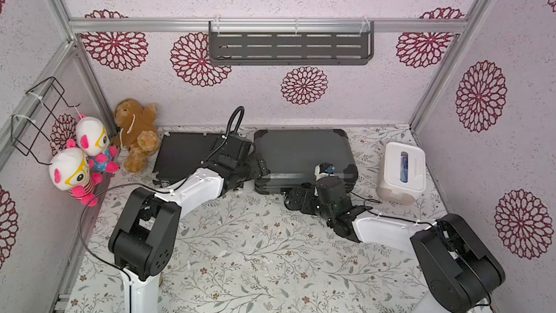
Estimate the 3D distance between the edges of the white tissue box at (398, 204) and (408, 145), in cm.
20.9
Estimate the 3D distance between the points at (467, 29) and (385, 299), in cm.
81.6
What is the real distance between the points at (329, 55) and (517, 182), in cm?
59.8
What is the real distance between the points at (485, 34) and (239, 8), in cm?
71.4
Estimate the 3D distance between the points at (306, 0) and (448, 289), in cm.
79.6
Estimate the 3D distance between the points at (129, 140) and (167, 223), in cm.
68.5
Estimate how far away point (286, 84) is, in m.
1.146
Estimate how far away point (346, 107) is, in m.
1.223
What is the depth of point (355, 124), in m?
1.278
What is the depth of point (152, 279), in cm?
55.5
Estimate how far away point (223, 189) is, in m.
0.720
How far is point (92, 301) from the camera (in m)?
0.834
